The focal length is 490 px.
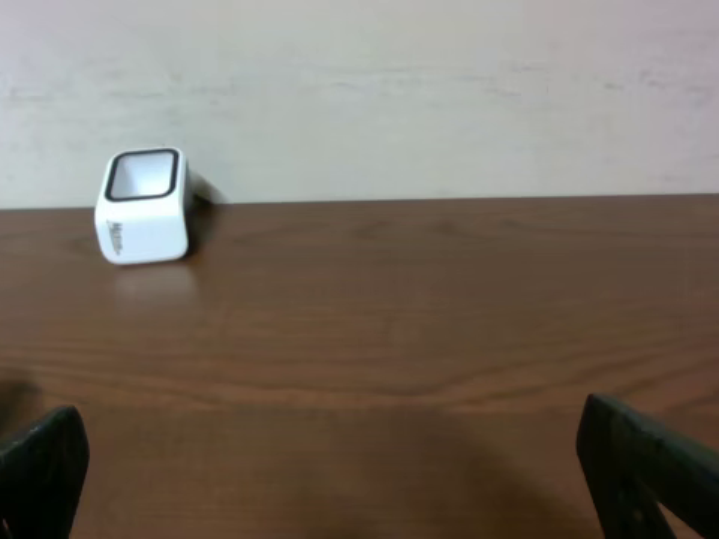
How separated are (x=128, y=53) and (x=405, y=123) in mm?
325

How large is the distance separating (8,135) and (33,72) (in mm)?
95

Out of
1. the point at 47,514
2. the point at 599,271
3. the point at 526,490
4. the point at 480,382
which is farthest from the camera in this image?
the point at 599,271

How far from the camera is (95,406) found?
0.322m

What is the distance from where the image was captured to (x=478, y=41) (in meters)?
0.527

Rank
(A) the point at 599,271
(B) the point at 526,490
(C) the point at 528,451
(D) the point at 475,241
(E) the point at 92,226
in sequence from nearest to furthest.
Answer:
(B) the point at 526,490 → (C) the point at 528,451 → (A) the point at 599,271 → (D) the point at 475,241 → (E) the point at 92,226

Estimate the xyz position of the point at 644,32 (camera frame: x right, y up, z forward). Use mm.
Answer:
(300, 251, 529)

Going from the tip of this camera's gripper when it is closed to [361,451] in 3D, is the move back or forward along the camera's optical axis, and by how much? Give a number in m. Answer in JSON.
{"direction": "forward", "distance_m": 0.199}

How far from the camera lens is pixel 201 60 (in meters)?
0.531

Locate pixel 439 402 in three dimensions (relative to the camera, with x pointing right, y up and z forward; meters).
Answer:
(0.053, -0.088, 0.328)

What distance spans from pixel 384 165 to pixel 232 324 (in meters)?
0.292

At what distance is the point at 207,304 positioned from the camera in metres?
0.425

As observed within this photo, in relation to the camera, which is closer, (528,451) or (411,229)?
(528,451)

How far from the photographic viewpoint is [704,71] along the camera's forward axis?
54.9 cm

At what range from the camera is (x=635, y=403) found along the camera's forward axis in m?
0.327

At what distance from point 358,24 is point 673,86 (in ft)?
1.161

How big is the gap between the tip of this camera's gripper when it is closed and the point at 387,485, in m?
0.200

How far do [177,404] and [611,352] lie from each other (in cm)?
31.4

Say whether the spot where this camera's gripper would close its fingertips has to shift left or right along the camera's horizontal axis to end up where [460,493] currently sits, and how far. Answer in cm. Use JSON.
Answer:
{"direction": "right", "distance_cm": 6.2}

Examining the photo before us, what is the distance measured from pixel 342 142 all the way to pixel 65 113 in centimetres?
33.9

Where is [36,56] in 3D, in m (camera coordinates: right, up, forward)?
(-0.372, 0.246, 0.529)

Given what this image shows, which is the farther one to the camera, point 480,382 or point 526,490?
point 480,382

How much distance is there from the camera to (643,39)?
1.748ft

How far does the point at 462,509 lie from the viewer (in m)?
0.262

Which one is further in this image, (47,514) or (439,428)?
(439,428)

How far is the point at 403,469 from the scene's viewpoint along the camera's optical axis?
0.929 ft

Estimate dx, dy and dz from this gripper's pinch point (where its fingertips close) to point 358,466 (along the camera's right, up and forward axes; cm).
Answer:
(0.6, -8.1, 19.0)
